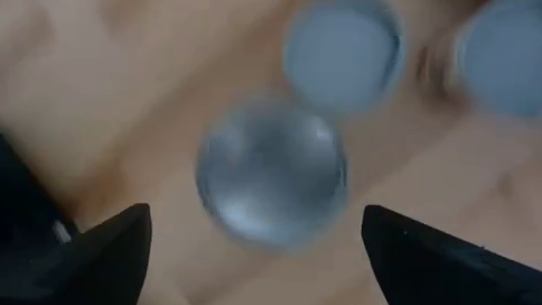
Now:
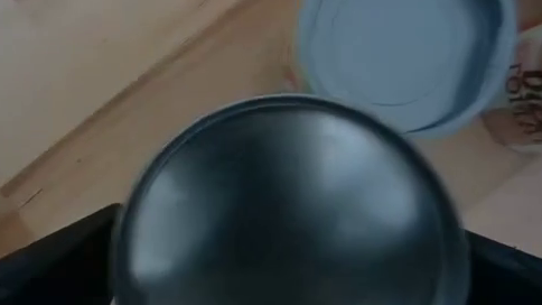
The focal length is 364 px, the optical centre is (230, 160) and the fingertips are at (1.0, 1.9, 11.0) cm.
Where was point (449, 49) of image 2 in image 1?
[372, 61]
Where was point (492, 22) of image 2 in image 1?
[395, 44]
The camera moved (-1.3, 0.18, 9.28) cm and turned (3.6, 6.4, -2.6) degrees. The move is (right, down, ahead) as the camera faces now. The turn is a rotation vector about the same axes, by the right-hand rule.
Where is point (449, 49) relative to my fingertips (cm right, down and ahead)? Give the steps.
Match in image 1: (372, 61)
Lens distortion: small
With the camera's turn undone = (372, 61) rotated by (-3.6, -6.4, 2.6) degrees = (329, 94)
Parallax in x = 329 - 449 = -120 px
Pixels from centre = 329 - 230 = 99 px
Depth = (focal length * move right - pixels from centre * move ahead) / parallax = (364 * (-1.3) - 99 * 9.28) / (-120) = (-473.2 - 918.72) / (-120) = -1391.92 / (-120) = 11.6 cm
Right of the camera = (x - centre x) * depth / focal length = (449 - 230) * 11.6 / 364 = 7.0 cm
Down from the camera = (y - centre y) * depth / focal length = (49 - 160) * 11.6 / 364 = -3.5 cm
Offset = (right, down, depth) - fingertips = (7.0, -3.5, 11.6) - (1.0, 1.9, 11.0) = (6.0, -5.4, 0.6) cm
If I closed now, would that point be between the fingertips? no
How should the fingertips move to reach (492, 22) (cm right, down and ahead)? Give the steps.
Match in image 1: (395, 44)
Lens distortion: small
With the camera's turn undone = (395, 44) rotated by (-3.6, -6.4, 2.6) degrees = (350, 79)
Parallax in x = 350 - 492 = -142 px
Pixels from centre = 350 - 230 = 120 px
Depth = (focal length * move right - pixels from centre * move ahead) / parallax = (364 * (-1.3) - 120 * 9.28) / (-142) = (-473.2 - 1113.6) / (-142) = -1586.8 / (-142) = 11.2 cm
Right of the camera = (x - centre x) * depth / focal length = (492 - 230) * 11.2 / 364 = 8.1 cm
Down from the camera = (y - centre y) * depth / focal length = (22 - 160) * 11.2 / 364 = -4.2 cm
Offset = (right, down, depth) - fingertips = (8.1, -4.2, 11.2) - (1.0, 1.9, 11.0) = (7.1, -6.1, 0.2) cm
If I closed now, would that point be between the fingertips? no
